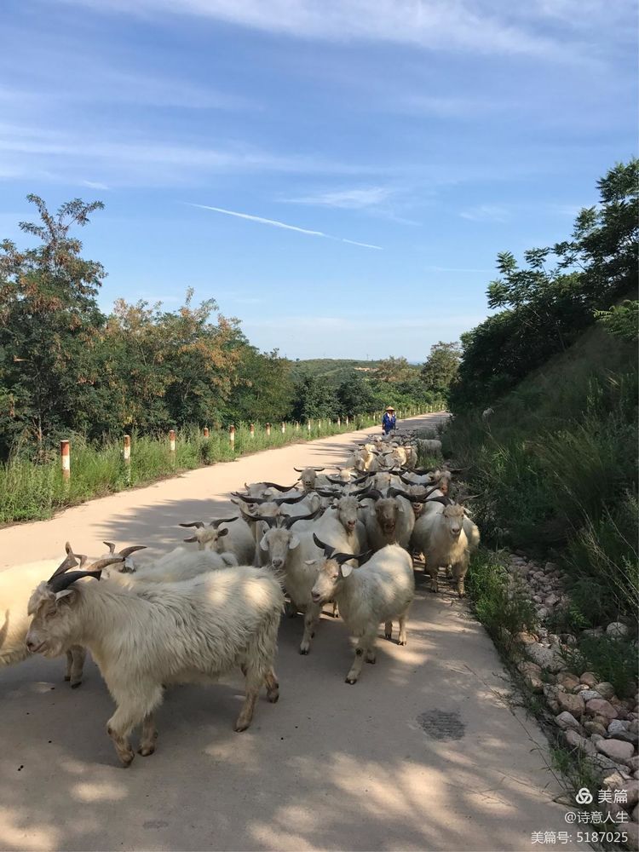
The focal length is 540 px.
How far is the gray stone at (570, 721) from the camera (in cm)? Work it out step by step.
Edge pixels: (559, 713), (582, 734)
Physical size ≈ 20.7 cm
Size in the image = √((582 − 559)² + (734 − 713)²) = 31 px
Distance = focal length × physical size ÷ size in the image = 540 × 20.7 ÷ 31 = 360.6 cm
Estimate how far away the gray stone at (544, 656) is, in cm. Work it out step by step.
Edge pixels: (528, 645), (561, 669)
Physical size ≈ 33.4 cm
Size in the image = √((561 − 528)² + (669 − 645)²) = 41 px
Distance = focal length × physical size ÷ size in the image = 540 × 33.4 ÷ 41 = 439.9 cm
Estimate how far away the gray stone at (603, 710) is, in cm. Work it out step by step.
Edge pixels: (585, 703), (617, 714)
Physical size ≈ 22.9 cm
Size in the image = √((617 − 585)² + (714 − 703)²) = 34 px
Distance = focal length × physical size ÷ size in the image = 540 × 22.9 ÷ 34 = 363.7 cm
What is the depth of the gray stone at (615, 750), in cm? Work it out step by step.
Edge pixels: (596, 745), (633, 754)
Physical size ≈ 23.3 cm
Size in the image = √((633 − 596)² + (754 − 745)²) = 38 px
Distance = focal length × physical size ÷ size in the image = 540 × 23.3 ÷ 38 = 331.1 cm
